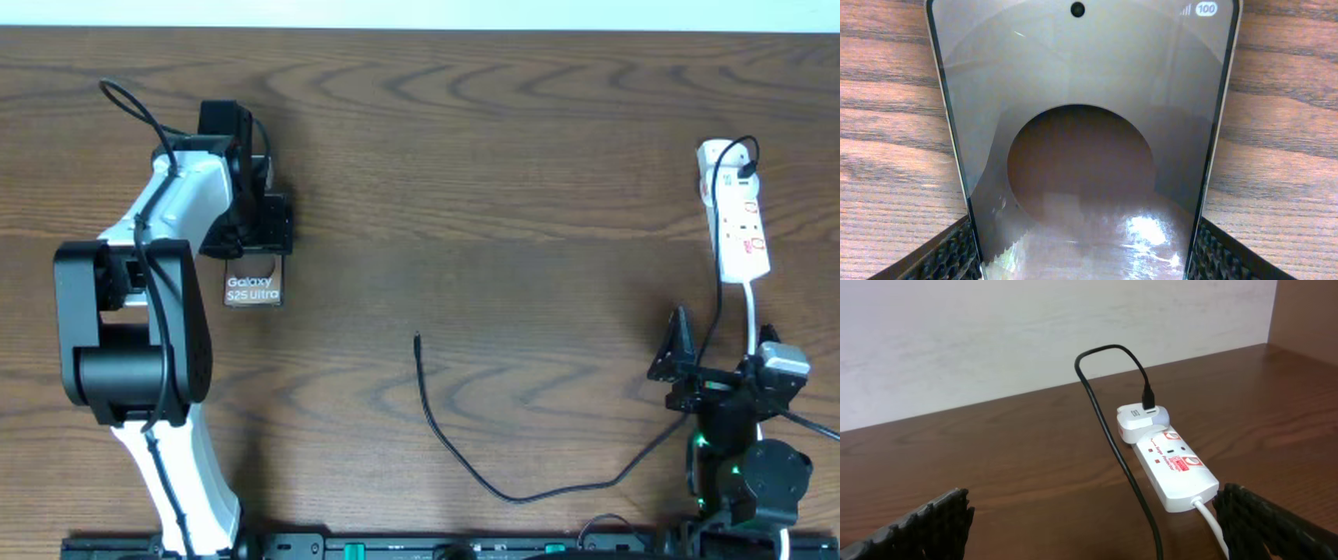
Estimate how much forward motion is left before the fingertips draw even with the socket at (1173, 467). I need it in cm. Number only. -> 17.3
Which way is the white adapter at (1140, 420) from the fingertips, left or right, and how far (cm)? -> 7.0 to the right
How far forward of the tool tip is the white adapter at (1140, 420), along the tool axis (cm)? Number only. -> 23.4
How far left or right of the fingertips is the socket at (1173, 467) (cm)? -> 10.0 to the right
